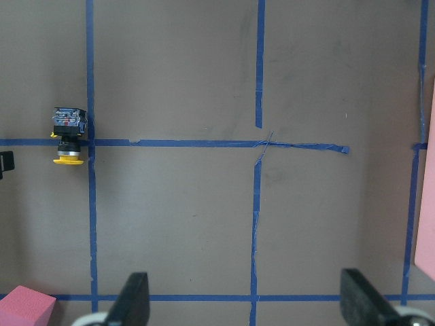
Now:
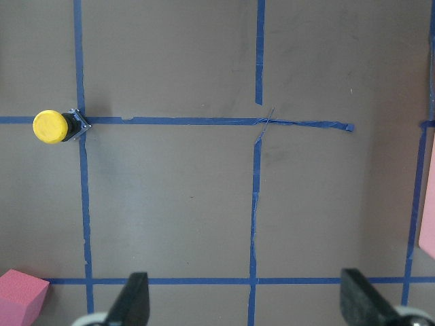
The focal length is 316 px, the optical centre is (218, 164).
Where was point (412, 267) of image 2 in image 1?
[408, 284]
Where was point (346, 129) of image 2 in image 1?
[341, 151]
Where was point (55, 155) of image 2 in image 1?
[65, 176]
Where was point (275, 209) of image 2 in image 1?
[275, 227]
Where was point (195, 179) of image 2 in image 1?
[198, 198]
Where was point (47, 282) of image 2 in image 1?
[54, 299]
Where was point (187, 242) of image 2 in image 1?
[190, 260]
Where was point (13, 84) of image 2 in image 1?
[28, 109]
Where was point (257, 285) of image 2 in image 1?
[257, 302]
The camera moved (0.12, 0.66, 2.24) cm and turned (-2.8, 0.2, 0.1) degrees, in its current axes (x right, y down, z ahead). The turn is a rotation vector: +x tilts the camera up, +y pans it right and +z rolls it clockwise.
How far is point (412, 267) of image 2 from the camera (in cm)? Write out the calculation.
Match in image 1: (408, 284)
Lens distortion: small
Without the rotation = (408, 284) rotated by (2.8, -0.2, -0.1) degrees = (403, 266)
Parallax in x = 403 - 412 = -9 px, too small to triangulate
Depth by eye ≈ 47.8 cm
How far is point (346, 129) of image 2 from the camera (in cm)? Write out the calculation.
Match in image 1: (341, 151)
Lens distortion: small
Without the rotation = (341, 151) rotated by (2.8, -0.2, -0.1) degrees = (340, 135)
Parallax in x = 340 - 346 = -6 px, too small to triangulate
Depth by eye ≈ 44.2 cm
